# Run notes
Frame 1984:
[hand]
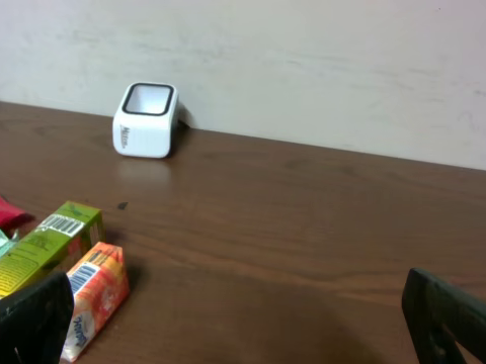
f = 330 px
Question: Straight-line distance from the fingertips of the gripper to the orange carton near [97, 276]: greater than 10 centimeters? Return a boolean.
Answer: True

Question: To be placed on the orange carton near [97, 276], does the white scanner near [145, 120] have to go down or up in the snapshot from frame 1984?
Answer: Down

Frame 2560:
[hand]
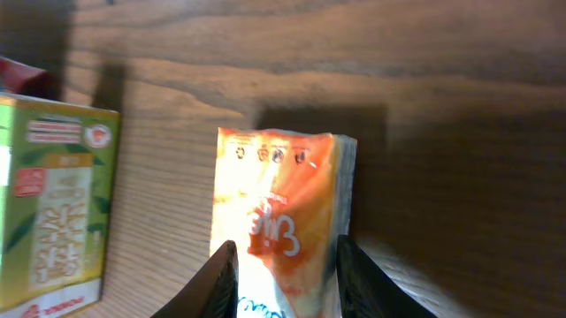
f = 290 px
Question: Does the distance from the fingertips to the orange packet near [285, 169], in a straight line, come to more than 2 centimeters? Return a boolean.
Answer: True

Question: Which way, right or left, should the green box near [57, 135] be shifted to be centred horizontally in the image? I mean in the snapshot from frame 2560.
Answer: Right

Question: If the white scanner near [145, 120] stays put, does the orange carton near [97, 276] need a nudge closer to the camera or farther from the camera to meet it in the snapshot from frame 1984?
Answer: Farther

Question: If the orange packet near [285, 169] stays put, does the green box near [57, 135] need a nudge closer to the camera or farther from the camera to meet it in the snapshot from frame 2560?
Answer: Closer

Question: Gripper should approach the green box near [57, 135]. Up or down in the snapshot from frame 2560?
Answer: Up

